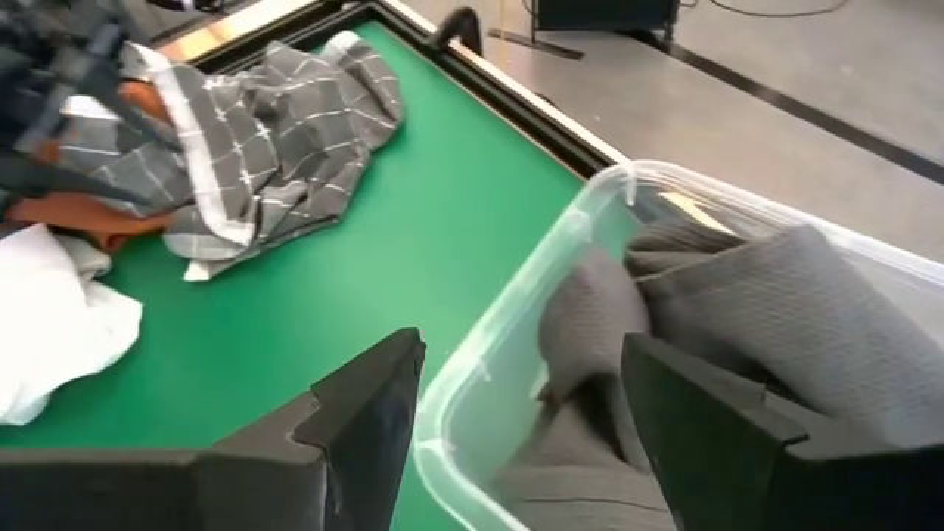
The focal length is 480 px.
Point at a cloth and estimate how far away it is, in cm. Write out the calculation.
Pixel: (772, 297)
Edges: (772, 374), (830, 245)
Apparent size = √((830 − 772)² + (374 − 245)²) = 141 px
Real size ≈ 5.5 cm
Distance from the camera = focal length × real size ÷ apparent size = 480 × 5.5 ÷ 141 = 18.7 cm
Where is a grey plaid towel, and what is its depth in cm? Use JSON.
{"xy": [283, 124], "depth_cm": 43.0}
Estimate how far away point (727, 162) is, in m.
1.69
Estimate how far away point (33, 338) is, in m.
0.35
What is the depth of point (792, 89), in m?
1.86
